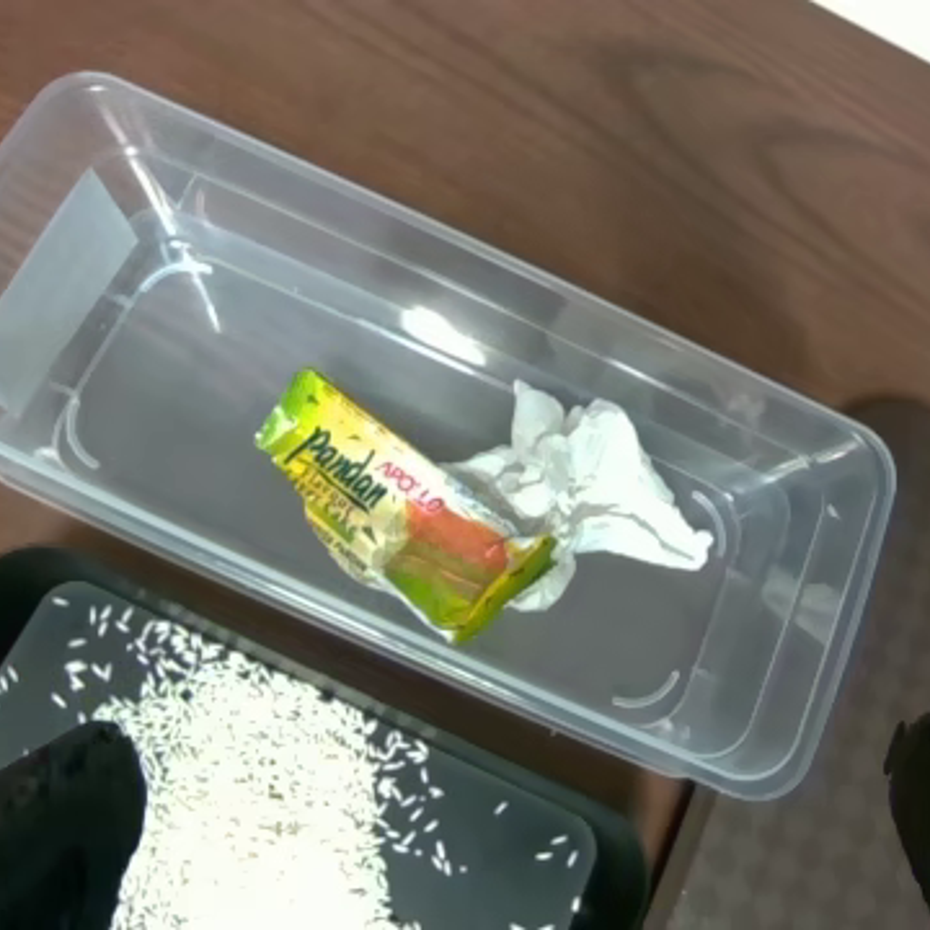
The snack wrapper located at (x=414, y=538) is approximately 5 cm in width.
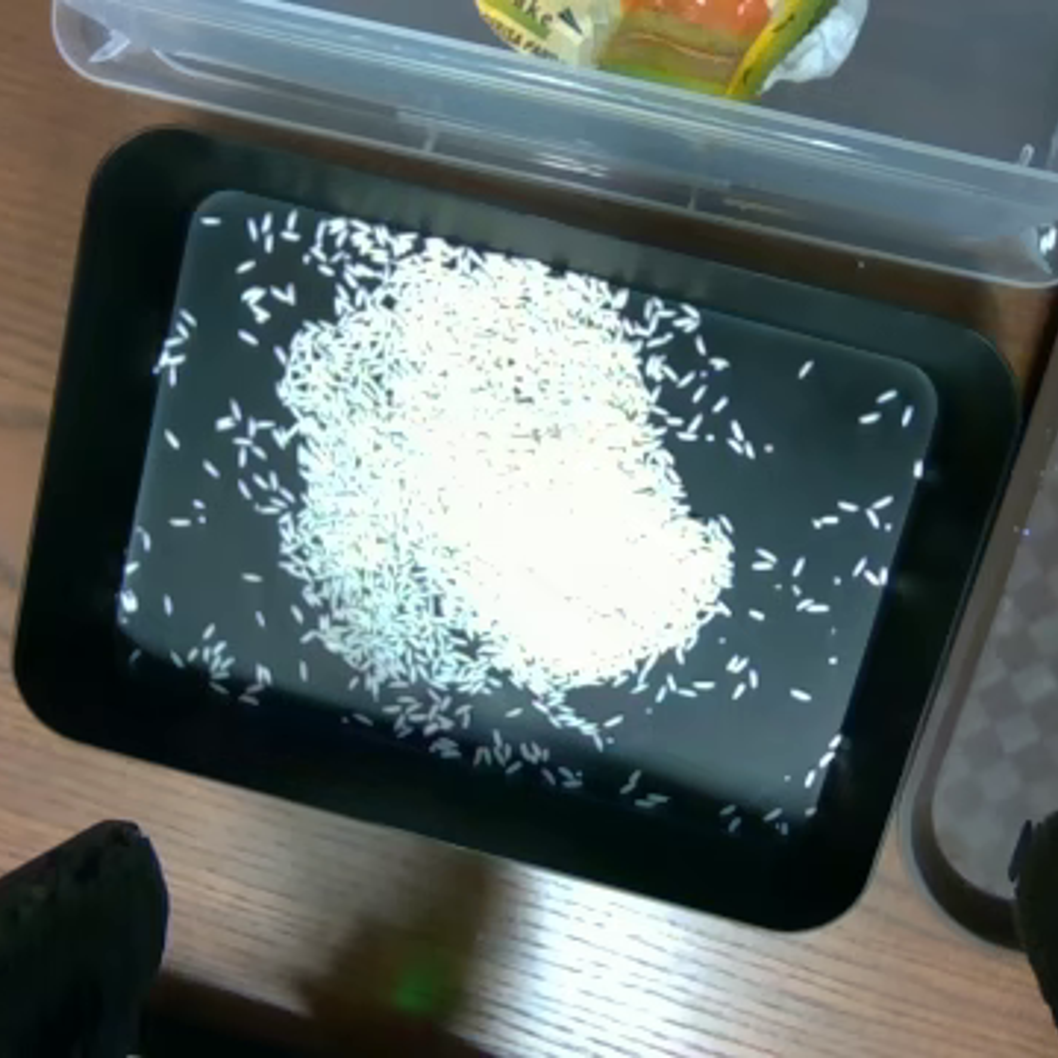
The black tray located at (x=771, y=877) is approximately 20 cm in width.
